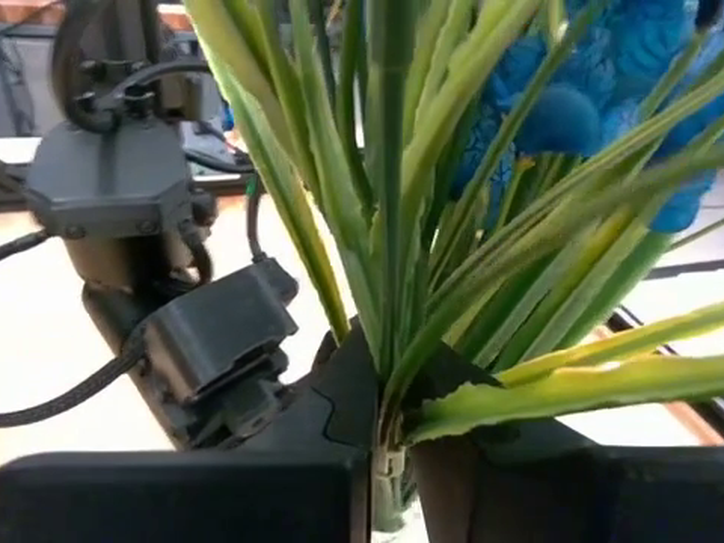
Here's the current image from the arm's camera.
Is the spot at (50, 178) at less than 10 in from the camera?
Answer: yes
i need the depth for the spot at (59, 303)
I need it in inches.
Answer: roughly 14 in
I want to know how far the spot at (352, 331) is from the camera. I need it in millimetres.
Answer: roughly 100 mm
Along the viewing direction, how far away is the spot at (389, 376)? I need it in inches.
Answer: roughly 3 in
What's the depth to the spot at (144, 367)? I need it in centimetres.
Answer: roughly 20 cm
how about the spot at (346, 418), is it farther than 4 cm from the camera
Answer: yes
